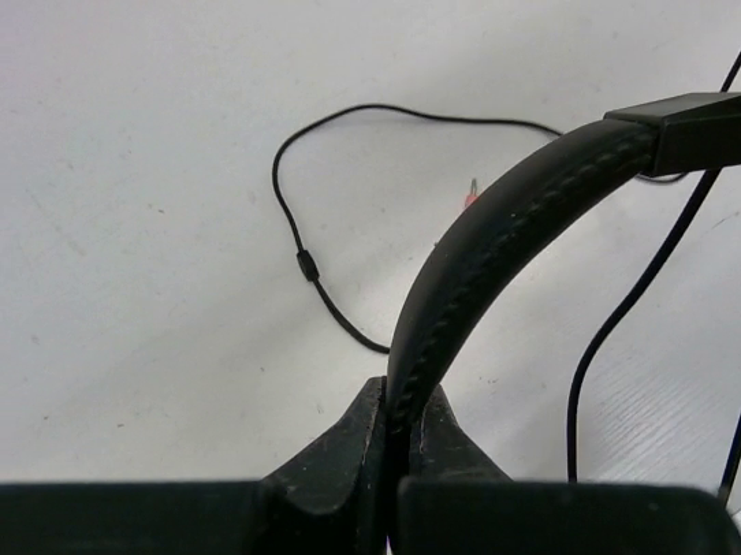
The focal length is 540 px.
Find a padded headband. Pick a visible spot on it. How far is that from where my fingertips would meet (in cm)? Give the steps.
Where the fingertips would meet: at (407, 393), depth ~ 14.9 cm
Padded headband: at (557, 183), depth ~ 9.5 cm
Ahead = object depth - fingertip depth = 9.5 - 14.9 = -5.4 cm
Right of the fingertips ~ 2.8 cm
Down from the fingertips ~ -4.3 cm
Distance = sqrt(ahead**2 + right**2 + down**2) = sqrt((-5.4)**2 + 2.8**2 + (-4.3)**2) = 7.4 cm
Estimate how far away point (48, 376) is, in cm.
34.1
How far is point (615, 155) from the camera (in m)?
0.09
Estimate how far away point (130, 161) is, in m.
0.37
